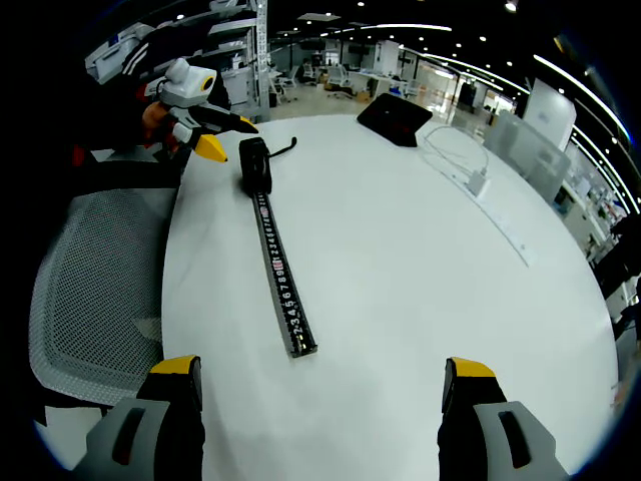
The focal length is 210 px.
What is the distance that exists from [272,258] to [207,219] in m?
0.137

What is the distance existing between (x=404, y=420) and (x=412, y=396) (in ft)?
0.085

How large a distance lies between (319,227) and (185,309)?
0.198m

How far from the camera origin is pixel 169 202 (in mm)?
341

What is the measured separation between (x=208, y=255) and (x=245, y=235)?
0.185 feet

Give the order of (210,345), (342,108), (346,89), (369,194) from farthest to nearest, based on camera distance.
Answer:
(346,89) > (342,108) > (369,194) > (210,345)

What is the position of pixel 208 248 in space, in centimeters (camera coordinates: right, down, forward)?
(-15.2, -0.9, 25.5)

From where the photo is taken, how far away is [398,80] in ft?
10.198

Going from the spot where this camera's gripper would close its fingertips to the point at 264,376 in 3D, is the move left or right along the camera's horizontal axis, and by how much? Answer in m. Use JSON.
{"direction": "left", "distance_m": 0.058}

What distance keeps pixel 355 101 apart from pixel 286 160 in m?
3.736

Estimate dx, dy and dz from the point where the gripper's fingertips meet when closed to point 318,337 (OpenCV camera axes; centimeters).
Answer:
(-0.7, 1.8, 7.1)

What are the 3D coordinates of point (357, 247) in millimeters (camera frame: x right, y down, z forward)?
(43, -10, 262)

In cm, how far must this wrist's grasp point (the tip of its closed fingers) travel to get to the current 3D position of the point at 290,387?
7.8

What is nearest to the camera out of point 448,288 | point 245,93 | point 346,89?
point 448,288

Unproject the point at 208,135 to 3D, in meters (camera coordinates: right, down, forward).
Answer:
(-0.141, -0.148, 0.205)

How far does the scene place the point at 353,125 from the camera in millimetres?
535

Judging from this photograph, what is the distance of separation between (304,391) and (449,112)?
523.6 centimetres

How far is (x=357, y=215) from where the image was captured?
29.6cm

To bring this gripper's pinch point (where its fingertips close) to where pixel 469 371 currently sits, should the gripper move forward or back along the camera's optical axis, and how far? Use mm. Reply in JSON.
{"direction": "back", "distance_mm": 48}

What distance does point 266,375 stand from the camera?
0.559 ft

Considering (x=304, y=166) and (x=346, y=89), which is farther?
(x=346, y=89)

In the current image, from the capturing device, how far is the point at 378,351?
188 millimetres

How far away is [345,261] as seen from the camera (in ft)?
0.819

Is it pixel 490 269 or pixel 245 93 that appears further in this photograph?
pixel 245 93

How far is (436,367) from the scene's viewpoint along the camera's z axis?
174 mm

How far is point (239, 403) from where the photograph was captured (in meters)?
0.151

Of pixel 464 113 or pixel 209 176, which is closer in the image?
pixel 209 176
